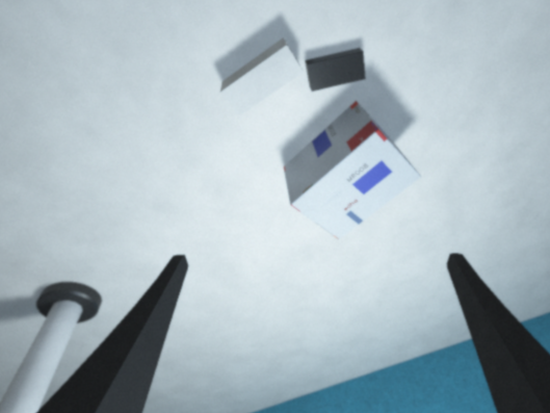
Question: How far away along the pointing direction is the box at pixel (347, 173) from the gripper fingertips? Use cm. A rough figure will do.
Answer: 23cm

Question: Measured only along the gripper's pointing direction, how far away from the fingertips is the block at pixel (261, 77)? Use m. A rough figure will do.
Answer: 0.26m

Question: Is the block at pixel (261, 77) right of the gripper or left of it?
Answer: left

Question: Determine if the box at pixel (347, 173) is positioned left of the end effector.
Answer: no

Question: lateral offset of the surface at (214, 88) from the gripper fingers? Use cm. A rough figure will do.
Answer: 12cm left

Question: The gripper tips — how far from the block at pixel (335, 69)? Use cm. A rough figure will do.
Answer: 29cm

